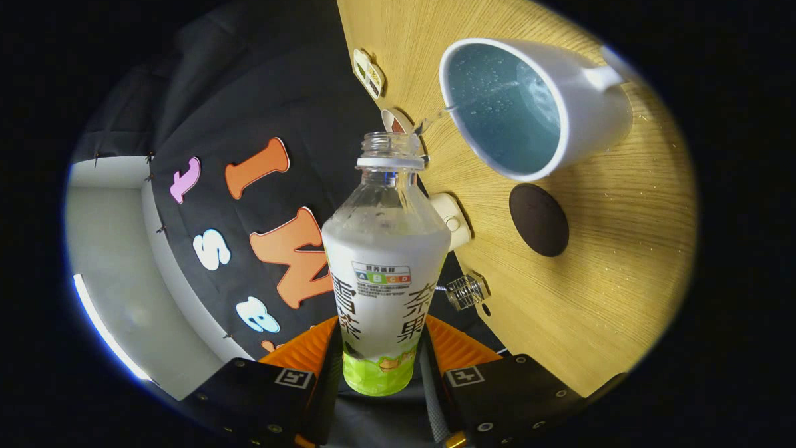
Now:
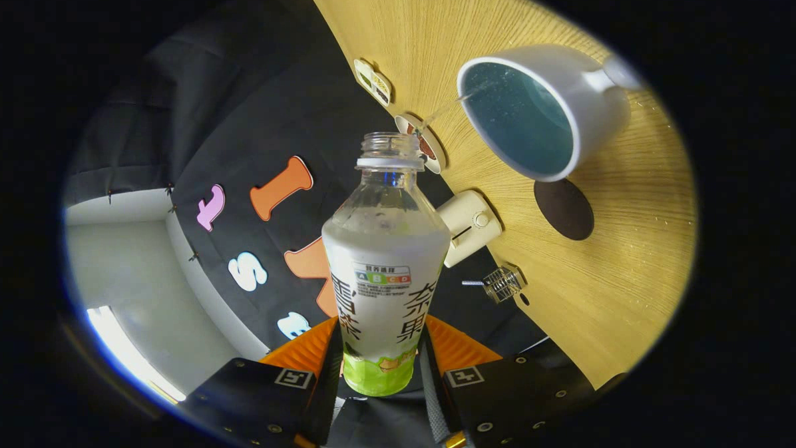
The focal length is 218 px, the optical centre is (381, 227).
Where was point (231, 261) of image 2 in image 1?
[197, 237]
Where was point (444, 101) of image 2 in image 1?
[433, 98]
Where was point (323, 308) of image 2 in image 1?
[282, 295]
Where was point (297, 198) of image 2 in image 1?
[271, 179]
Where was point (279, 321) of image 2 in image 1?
[238, 305]
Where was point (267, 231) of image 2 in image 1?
[236, 210]
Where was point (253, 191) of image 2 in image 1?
[229, 168]
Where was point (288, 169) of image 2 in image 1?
[267, 150]
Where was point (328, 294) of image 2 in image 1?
[291, 282]
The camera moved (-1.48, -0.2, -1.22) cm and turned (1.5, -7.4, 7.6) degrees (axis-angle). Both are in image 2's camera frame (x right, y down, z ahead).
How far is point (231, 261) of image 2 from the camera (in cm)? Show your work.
In image 1: (197, 237)
Lens distortion: too large to triangulate
Estimated depth ≈ 84.3 cm
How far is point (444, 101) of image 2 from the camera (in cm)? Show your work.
In image 1: (433, 98)
Lens distortion: too large to triangulate
Estimated depth ≈ 29.8 cm
